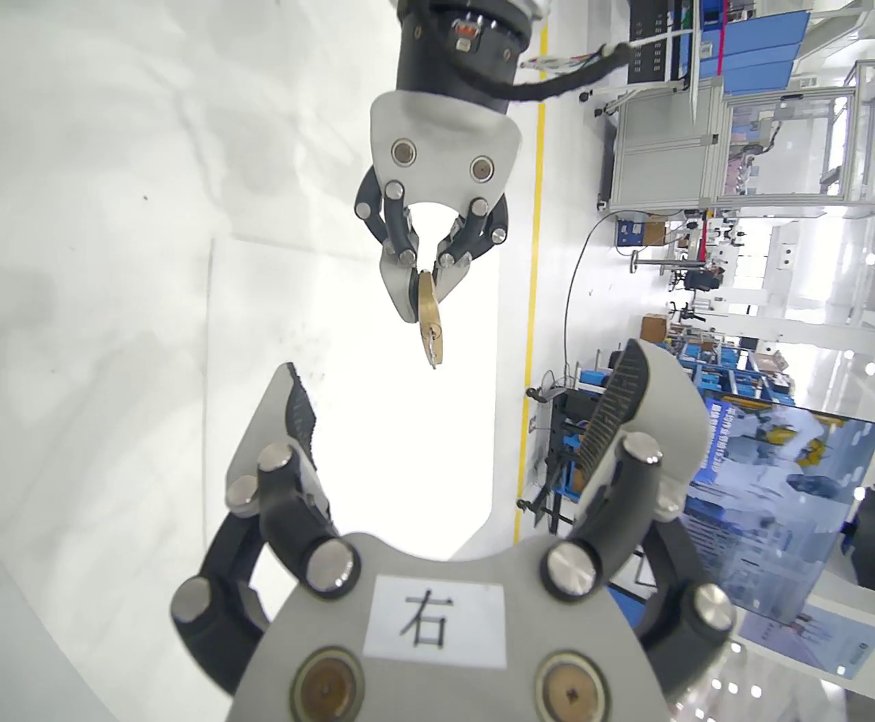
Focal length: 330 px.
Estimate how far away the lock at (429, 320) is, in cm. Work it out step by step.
True span ≈ 5.6 cm
Edge pixels: (422, 272), (436, 366)
Span in the image = sqrt((436 - 422)^2 + (366 - 272)^2) = 95 px
Distance from the camera = focal length * true span / span in the image = 330 * 5.6 / 95 = 19.5 cm
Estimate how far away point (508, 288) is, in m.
2.082
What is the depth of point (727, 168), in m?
2.410
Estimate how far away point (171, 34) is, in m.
0.203
